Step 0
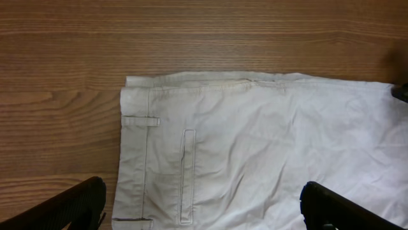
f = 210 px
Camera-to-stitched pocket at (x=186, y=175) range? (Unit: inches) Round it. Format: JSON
{"estimate_in": 13}
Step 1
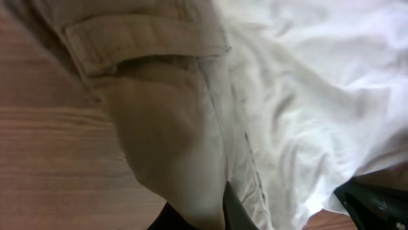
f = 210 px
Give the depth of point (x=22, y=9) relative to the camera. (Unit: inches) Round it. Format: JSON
{"estimate_in": 6}
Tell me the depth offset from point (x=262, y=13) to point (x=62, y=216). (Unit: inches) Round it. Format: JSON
{"estimate_in": 3}
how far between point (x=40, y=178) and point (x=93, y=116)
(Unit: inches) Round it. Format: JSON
{"estimate_in": 4}
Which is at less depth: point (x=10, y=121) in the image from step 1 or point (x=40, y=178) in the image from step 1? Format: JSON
{"estimate": "point (x=10, y=121) in the image from step 1"}
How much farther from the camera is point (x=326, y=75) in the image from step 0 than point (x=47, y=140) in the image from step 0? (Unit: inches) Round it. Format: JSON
{"estimate_in": 3}
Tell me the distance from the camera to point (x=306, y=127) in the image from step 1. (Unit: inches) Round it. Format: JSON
{"estimate_in": 9}
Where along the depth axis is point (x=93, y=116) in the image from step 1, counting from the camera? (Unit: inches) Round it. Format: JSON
{"estimate_in": 7}
